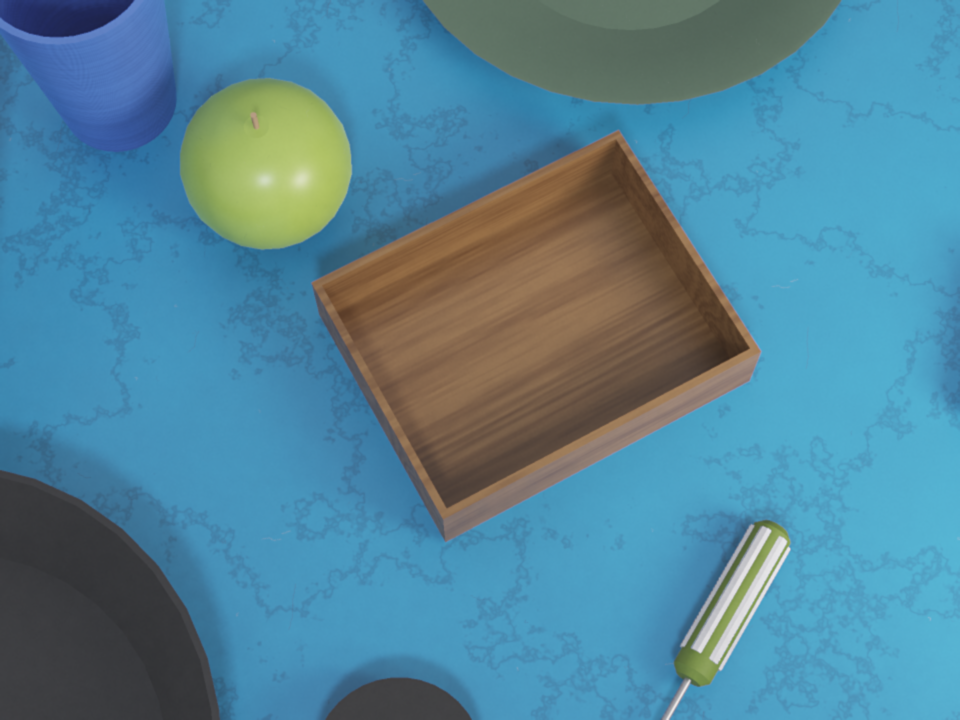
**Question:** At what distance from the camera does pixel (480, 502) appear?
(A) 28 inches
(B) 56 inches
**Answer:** (A) 28 inches

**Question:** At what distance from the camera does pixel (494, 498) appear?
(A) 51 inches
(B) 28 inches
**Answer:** (B) 28 inches

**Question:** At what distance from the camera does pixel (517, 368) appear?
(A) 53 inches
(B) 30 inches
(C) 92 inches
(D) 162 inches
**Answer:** (B) 30 inches

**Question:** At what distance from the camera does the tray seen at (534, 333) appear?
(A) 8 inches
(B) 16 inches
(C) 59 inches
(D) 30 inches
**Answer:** (D) 30 inches

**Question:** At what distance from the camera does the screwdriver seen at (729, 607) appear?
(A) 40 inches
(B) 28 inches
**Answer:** (B) 28 inches

